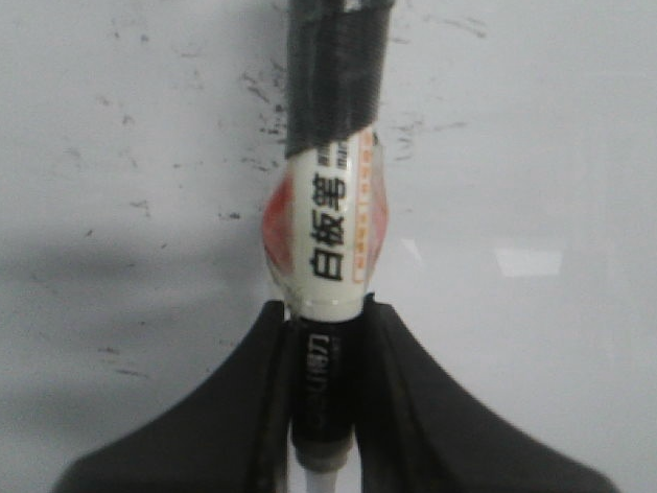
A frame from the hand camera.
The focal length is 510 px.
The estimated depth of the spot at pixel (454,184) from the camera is 157 mm.
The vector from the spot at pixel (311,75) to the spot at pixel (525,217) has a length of 100 mm.
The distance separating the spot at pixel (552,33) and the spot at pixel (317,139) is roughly 80 mm.
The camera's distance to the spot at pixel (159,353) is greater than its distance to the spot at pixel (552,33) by 67 mm.
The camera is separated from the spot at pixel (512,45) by 134 mm.
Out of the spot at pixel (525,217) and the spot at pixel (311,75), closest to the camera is the spot at pixel (311,75).
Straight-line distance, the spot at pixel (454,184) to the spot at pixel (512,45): 42 mm.
